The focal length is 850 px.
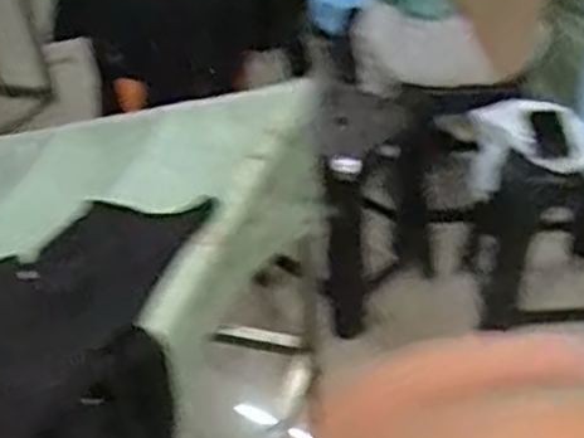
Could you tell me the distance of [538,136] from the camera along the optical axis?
1794 mm

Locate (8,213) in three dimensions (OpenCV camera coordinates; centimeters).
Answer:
(-43.7, -0.7, 132.8)

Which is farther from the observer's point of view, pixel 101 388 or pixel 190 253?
pixel 190 253

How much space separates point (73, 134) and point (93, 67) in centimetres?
113.9

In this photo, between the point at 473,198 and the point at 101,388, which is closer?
the point at 101,388

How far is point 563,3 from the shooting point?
186.5cm

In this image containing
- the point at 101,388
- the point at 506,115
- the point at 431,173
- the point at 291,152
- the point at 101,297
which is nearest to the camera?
the point at 101,388

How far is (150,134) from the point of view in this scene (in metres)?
1.34

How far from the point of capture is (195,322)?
1010 mm

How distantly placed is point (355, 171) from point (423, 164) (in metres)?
0.47

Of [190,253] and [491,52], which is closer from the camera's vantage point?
[190,253]

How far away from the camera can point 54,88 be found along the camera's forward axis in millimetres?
2620

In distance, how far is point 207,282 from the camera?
3.425 feet

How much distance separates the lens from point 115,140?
137.2 cm

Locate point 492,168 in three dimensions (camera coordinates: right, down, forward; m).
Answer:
(0.433, -0.108, 1.856)

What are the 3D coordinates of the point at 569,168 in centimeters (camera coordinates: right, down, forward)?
(54.3, -9.8, 167.8)

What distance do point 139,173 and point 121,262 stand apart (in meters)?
0.33

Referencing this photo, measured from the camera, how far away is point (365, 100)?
6.703 ft

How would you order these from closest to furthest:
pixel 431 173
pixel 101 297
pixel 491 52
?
pixel 101 297, pixel 491 52, pixel 431 173

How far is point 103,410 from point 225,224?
322 millimetres

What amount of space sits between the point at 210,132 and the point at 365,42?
3.691 ft

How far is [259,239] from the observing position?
1.22 m

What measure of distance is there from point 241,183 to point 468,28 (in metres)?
1.08
